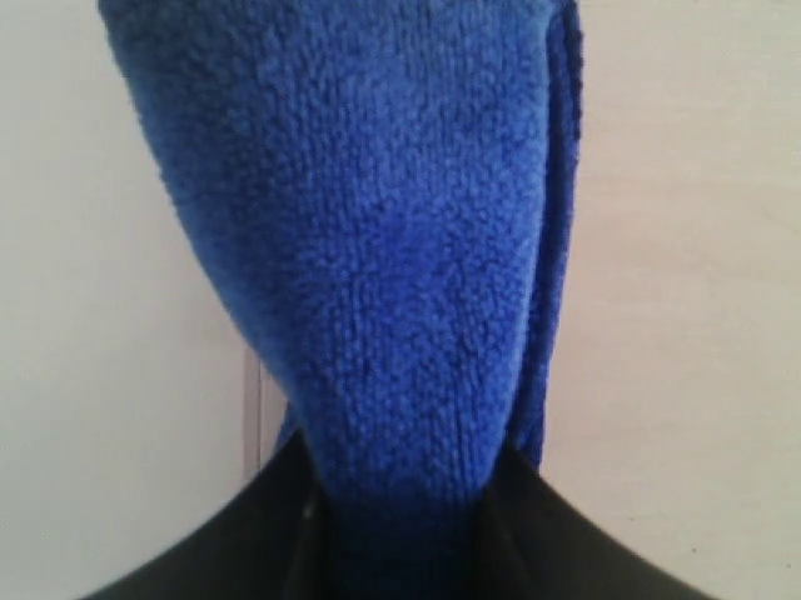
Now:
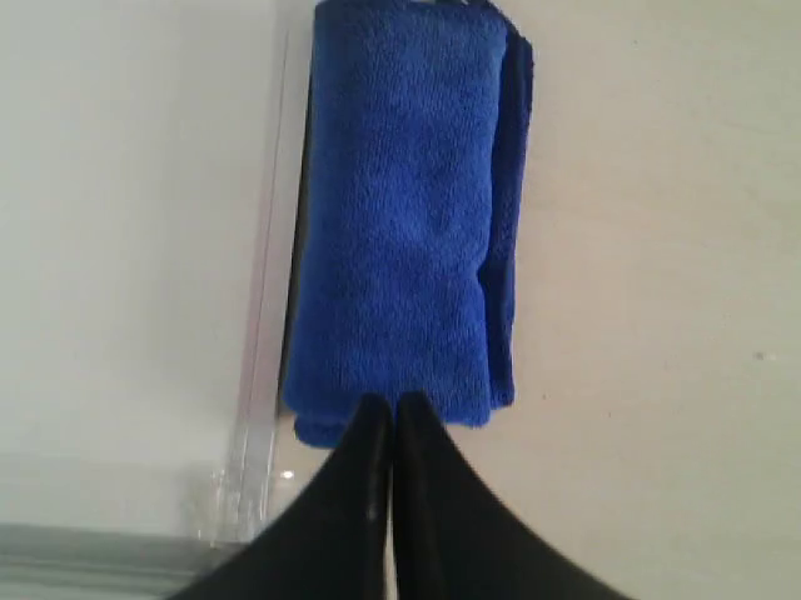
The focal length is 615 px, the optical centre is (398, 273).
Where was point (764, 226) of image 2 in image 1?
out of view
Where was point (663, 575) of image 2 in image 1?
out of view
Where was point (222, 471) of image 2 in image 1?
out of view
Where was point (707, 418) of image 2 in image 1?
out of view
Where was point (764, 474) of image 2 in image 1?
out of view
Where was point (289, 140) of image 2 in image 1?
hidden
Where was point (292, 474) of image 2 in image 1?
out of view
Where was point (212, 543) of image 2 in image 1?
out of view
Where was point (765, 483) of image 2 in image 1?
out of view
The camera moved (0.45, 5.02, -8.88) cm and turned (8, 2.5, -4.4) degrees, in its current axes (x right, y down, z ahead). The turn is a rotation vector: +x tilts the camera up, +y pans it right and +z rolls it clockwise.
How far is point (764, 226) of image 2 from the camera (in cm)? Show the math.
Match in image 1: out of view, so can't triangulate
Depth by eye ≈ 24.2 cm
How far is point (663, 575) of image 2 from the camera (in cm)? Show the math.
Match in image 1: out of view, so can't triangulate
Depth by eye ≈ 24.9 cm
